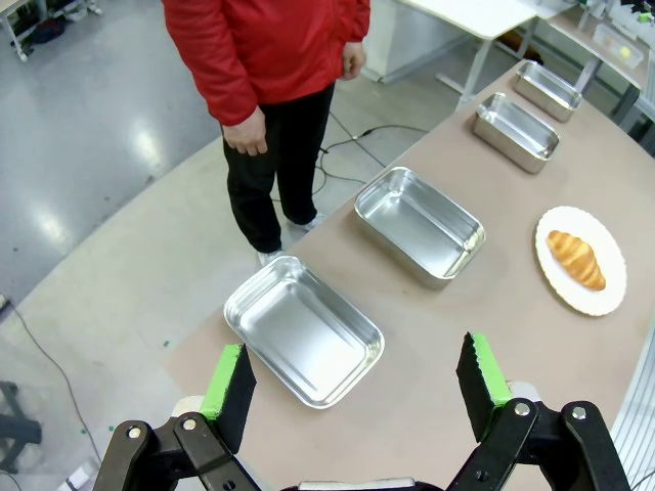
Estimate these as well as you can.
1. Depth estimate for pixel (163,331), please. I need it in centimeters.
136.8 centimeters
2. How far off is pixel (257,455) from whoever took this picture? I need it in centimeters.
41.3 centimeters
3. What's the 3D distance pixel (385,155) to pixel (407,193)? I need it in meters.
1.323 meters
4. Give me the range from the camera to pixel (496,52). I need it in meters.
2.530 meters
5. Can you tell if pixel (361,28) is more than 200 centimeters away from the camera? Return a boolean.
False
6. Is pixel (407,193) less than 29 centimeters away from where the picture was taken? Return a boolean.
False
